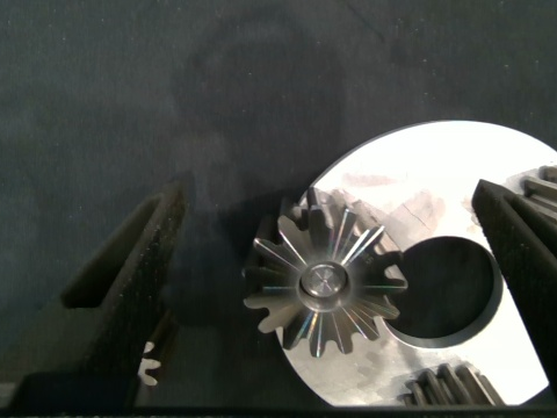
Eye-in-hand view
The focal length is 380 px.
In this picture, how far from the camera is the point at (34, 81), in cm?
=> 14.1 cm
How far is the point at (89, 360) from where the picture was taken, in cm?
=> 6.7 cm
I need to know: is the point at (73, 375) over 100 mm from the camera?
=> No
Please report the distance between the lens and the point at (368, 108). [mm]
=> 140 mm
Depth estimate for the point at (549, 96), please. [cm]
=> 13.7 cm
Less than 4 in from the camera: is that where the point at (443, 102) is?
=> No
